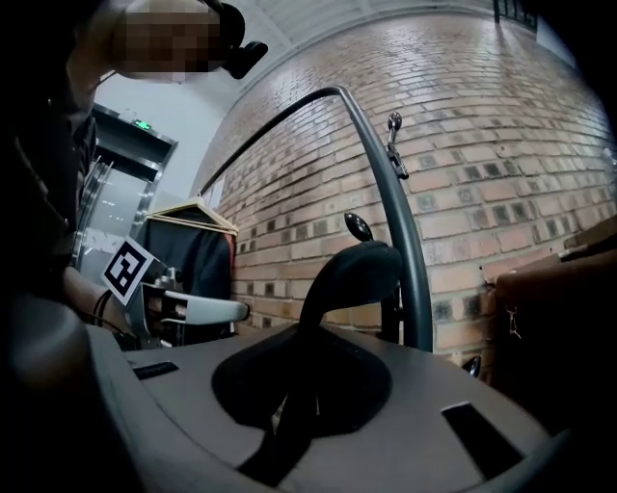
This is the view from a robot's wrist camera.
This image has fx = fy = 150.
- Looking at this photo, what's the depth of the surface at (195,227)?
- Around 59.2 centimeters.
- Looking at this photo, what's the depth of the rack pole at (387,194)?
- Around 13.1 centimeters.
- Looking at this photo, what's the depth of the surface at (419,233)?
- Around 29.9 centimeters.
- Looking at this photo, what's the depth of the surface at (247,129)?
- Around 111.8 centimeters.
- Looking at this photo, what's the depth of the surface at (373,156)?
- Around 14.9 centimeters.
